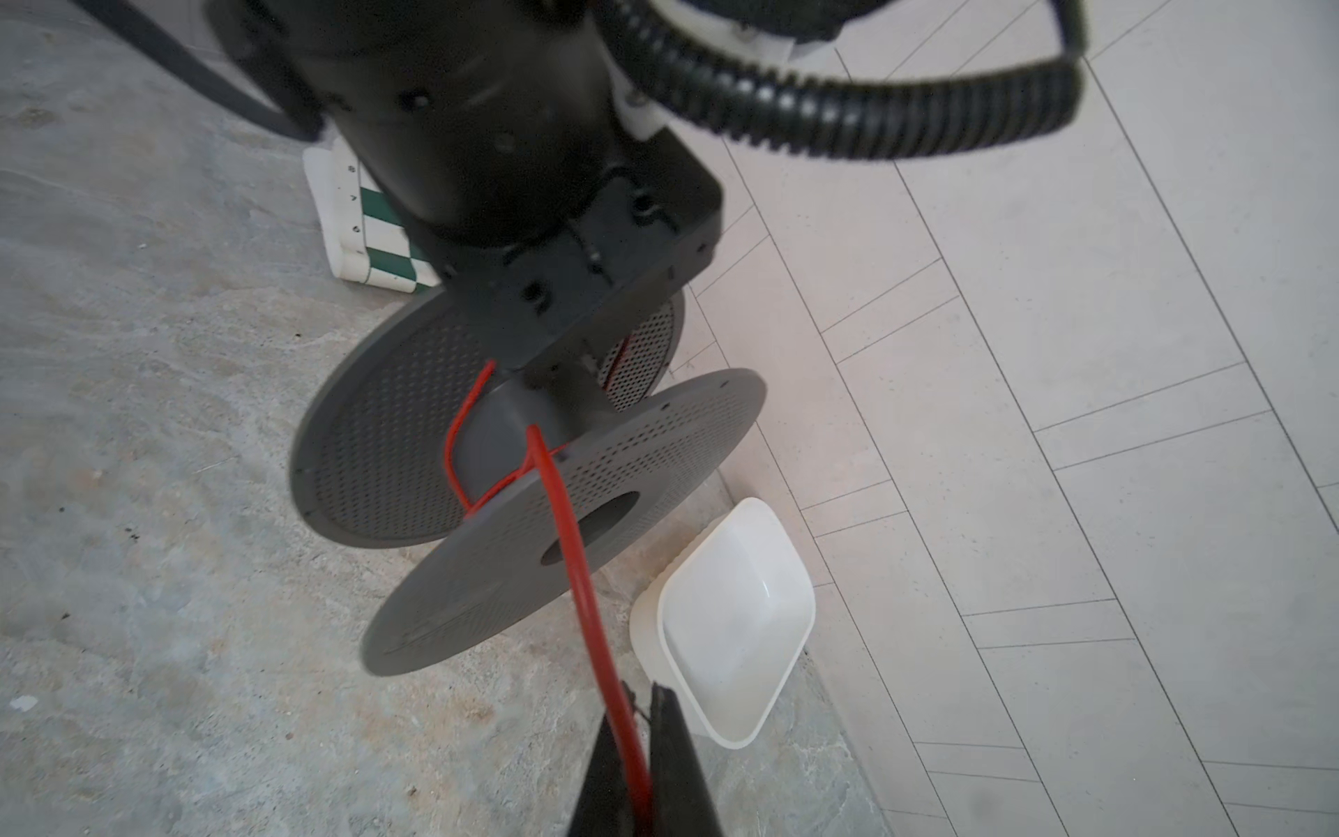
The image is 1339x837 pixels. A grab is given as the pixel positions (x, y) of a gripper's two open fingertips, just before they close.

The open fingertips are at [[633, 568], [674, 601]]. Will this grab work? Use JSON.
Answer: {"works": true}

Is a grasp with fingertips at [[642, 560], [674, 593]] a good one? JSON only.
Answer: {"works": true}

